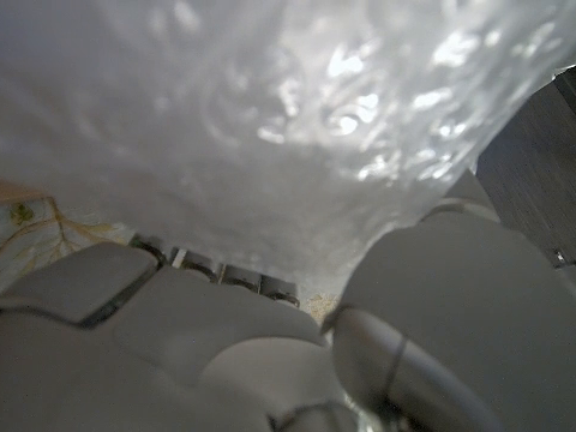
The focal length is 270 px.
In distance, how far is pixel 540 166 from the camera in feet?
5.50

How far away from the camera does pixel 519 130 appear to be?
1703 millimetres

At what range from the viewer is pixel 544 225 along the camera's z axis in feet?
5.50

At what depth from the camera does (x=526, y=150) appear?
1694mm

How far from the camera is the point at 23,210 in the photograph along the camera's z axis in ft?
1.09

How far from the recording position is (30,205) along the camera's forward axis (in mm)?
337

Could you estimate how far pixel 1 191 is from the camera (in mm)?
289

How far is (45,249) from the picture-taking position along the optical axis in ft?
1.07

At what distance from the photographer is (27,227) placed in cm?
32.6
